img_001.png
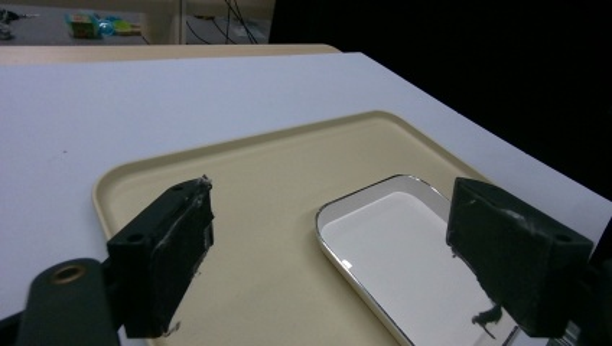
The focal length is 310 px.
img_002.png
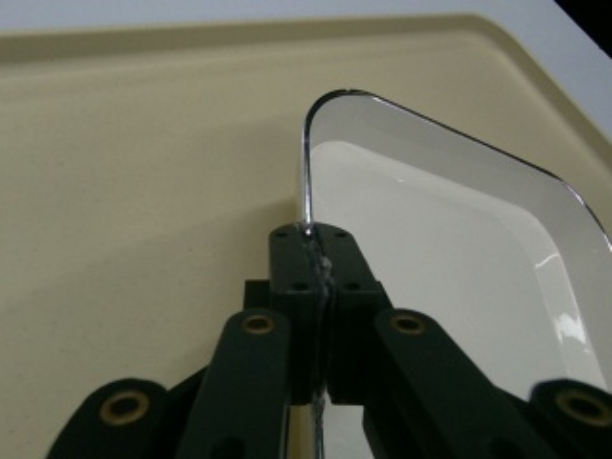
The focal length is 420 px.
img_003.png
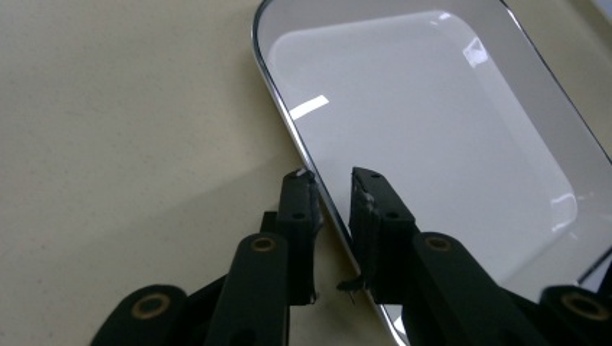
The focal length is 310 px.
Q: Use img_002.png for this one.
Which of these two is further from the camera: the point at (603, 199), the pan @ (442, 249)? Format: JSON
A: {"result": "point at (603, 199)"}
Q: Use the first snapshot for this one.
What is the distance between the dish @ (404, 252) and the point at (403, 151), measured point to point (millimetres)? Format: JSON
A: {"result_mm": 162}
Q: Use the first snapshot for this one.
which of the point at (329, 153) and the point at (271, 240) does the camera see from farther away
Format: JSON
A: {"result": "point at (329, 153)"}
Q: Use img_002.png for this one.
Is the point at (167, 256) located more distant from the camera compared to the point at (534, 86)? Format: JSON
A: {"result": false}
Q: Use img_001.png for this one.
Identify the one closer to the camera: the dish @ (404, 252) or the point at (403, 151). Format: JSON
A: {"result": "dish @ (404, 252)"}
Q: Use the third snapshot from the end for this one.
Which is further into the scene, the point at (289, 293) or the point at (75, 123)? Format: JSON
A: {"result": "point at (75, 123)"}
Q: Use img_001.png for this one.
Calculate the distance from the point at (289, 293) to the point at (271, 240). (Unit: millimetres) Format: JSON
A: {"result_mm": 46}
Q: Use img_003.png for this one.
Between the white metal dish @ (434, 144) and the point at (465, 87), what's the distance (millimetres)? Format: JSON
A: {"result_mm": 49}
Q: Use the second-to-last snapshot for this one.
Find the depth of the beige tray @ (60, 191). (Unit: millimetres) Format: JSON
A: {"result_mm": 128}
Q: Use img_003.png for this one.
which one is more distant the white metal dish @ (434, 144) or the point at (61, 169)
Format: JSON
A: {"result": "white metal dish @ (434, 144)"}
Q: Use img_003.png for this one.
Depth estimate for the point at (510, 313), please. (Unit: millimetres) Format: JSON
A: {"result_mm": 50}
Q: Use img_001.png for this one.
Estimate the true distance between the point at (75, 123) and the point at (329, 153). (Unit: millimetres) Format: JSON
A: {"result_mm": 253}
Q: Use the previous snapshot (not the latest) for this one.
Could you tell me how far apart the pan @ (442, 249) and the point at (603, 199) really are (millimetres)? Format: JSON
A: {"result_mm": 154}
